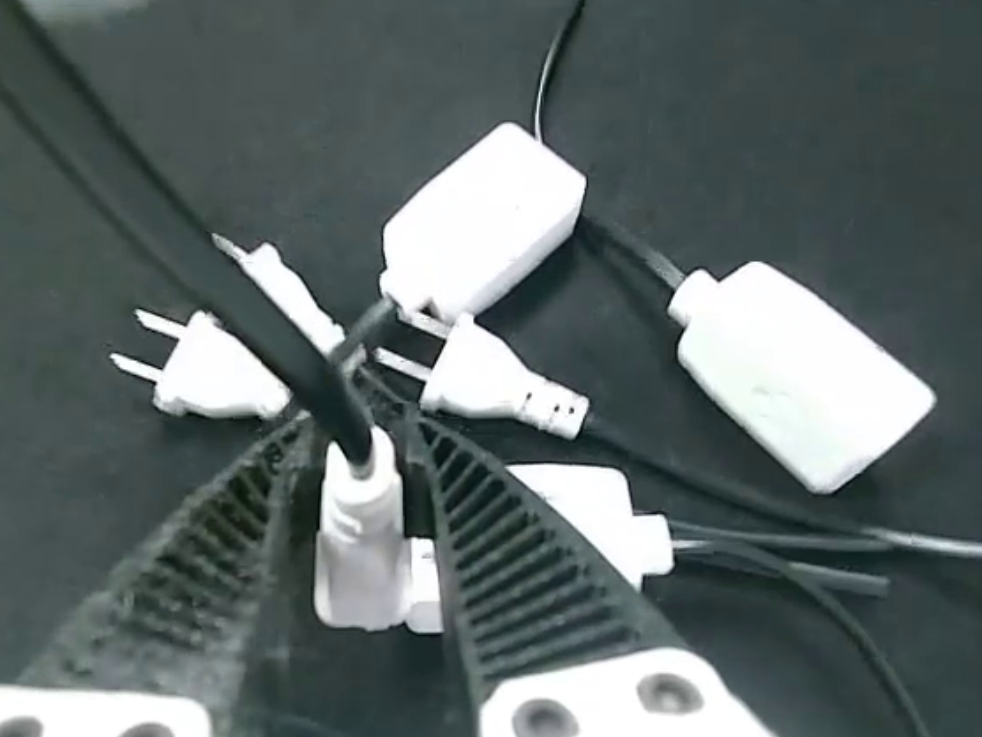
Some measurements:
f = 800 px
Wider than 1.5 cm? I mean the white plug at (x=479, y=227). True or false?
True
What is the length of the white plug at (x=479, y=227) at its widest or tallest, whichever is longer?
5.7 cm
